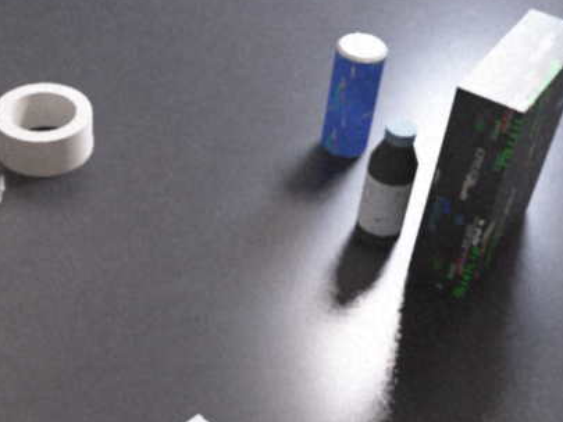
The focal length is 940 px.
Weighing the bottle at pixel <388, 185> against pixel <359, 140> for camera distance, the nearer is the bottle at pixel <388, 185>.
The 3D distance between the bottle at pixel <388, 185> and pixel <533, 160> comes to 13.8 centimetres.
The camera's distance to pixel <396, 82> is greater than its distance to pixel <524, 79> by 38.2 centimetres.
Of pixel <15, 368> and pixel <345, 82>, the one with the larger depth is pixel <345, 82>.
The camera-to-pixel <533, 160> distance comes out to 91.8 centimetres.
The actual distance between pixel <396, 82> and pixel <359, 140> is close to 17.7 centimetres.
